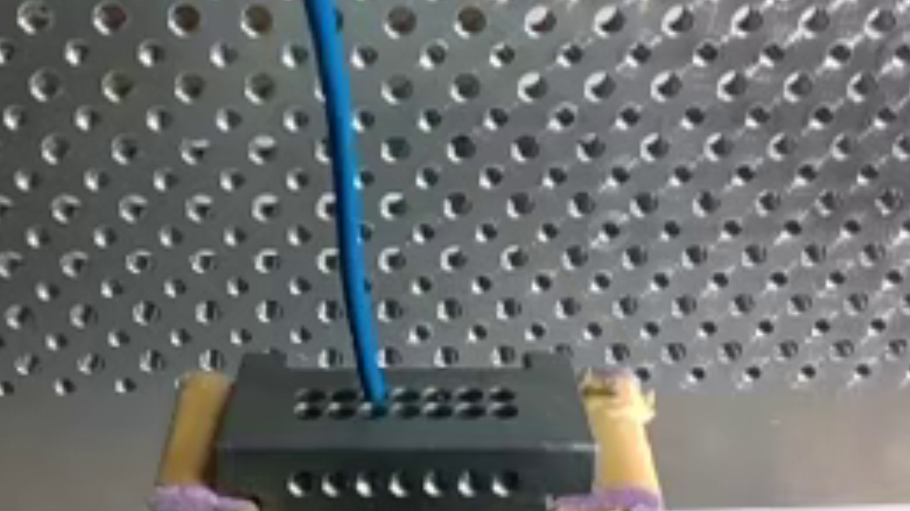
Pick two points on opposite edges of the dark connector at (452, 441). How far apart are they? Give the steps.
True size ≈ 3.5 cm
Opposite edges: (218, 441), (589, 441)
Size in pixels = 589 - 218 = 371 px
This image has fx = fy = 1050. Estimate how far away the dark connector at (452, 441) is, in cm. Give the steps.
Depth = focal length * true size / size in pixels = 1050 * 3.5 / 371 = 9.9 cm
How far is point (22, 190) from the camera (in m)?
0.314
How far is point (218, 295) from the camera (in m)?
0.341
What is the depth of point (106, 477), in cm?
37.6
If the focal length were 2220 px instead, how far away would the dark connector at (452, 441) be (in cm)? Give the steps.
Depth = focal length * true size / size in pixels = 2220 * 3.5 / 371 = 20.9 cm
